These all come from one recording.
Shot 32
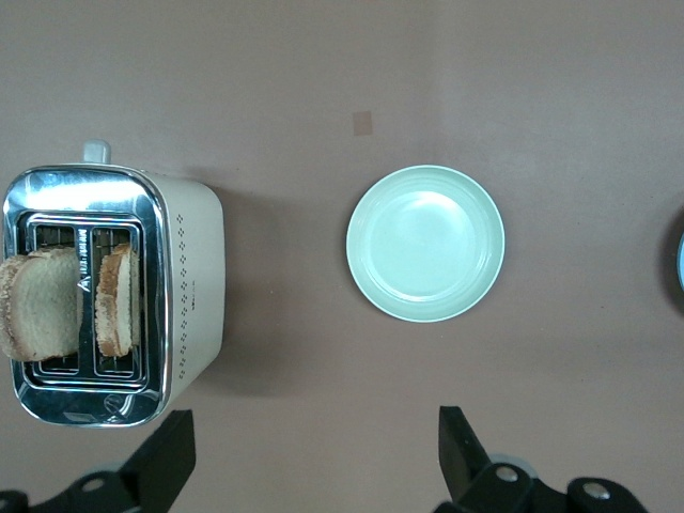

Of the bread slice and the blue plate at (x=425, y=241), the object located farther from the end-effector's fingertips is the blue plate.
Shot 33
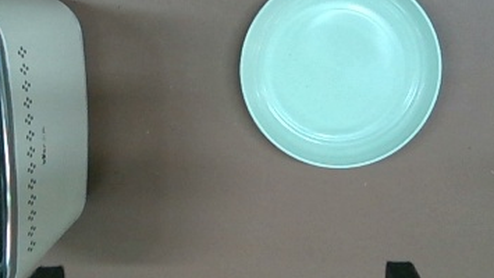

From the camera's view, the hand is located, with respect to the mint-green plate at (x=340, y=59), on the left.
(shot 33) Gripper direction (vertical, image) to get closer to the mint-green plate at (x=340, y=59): up.
